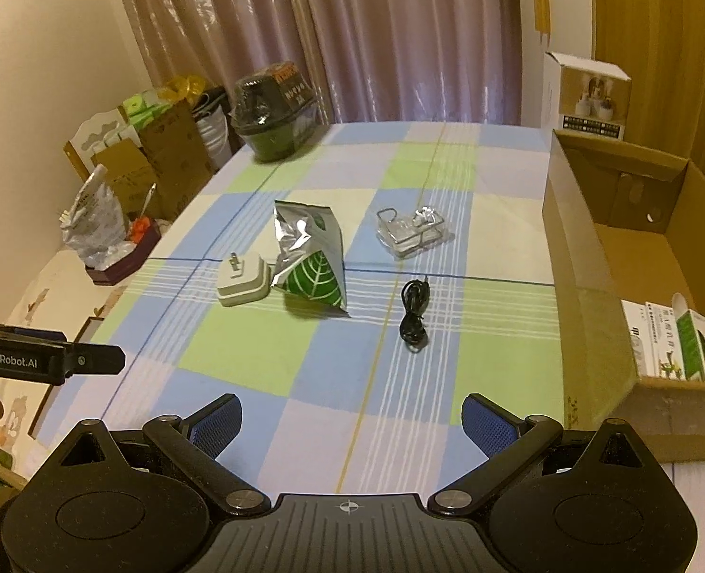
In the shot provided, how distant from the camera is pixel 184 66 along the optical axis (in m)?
1.500

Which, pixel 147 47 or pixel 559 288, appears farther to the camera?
pixel 147 47

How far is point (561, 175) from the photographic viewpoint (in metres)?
0.319

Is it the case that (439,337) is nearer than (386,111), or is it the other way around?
(439,337)

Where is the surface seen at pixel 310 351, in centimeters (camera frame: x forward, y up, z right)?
(35.2, -6.5, -4.2)

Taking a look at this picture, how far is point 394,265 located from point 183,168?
4.005ft

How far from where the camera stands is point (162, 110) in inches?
43.98

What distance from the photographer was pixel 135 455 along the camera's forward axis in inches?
2.81

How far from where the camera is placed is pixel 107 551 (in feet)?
0.107

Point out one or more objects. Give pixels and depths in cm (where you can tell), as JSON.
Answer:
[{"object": "white product box", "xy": [588, 96], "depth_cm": 42.6}, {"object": "open cardboard box", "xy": [583, 268], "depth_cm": 24.6}, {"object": "green leaf", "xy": [310, 263], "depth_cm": 37.9}, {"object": "dark domed container", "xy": [276, 115], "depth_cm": 59.5}, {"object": "white charger", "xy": [245, 285], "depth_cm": 40.6}, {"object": "coiled black cable", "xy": [414, 314]}]

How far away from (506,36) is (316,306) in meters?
1.424

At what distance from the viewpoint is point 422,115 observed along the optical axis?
1511mm

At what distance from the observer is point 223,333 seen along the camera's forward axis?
1.276 feet

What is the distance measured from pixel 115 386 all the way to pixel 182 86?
5.107 feet

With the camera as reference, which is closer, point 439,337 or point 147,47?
point 439,337

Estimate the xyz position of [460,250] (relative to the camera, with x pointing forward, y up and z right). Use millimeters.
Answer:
(417, 44, 130)

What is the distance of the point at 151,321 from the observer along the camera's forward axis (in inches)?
16.71

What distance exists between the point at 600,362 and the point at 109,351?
1.076 feet
